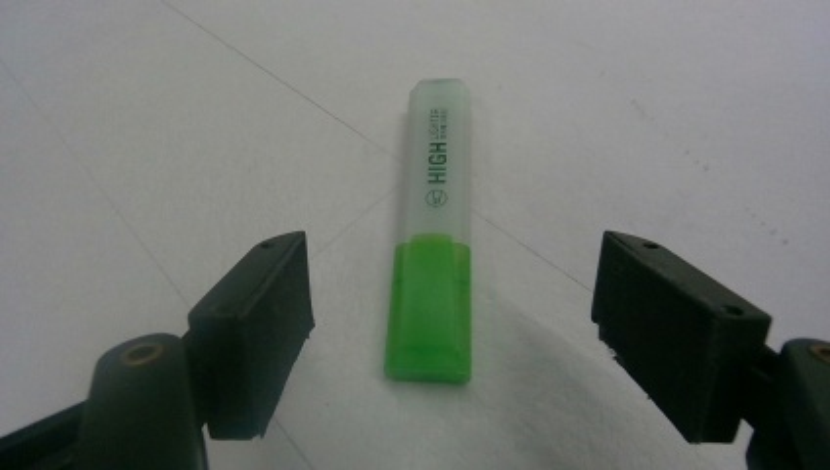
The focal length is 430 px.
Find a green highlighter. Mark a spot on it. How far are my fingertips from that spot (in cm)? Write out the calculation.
Where the fingertips would meet: pixel (448, 259), depth ~ 11.2 cm
Green highlighter: pixel (427, 337), depth ~ 11.5 cm
Forward = object depth - fingertip depth = 11.5 - 11.2 = 0.3 cm
Right of the fingertips ~ -0.5 cm
Down from the fingertips ~ 2.1 cm
Distance = sqrt(forward**2 + right**2 + down**2) = sqrt(0.3**2 + (-0.5)**2 + 2.1**2) = 2.2 cm
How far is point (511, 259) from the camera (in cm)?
14.3
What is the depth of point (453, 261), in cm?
12.7
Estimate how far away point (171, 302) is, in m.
0.144
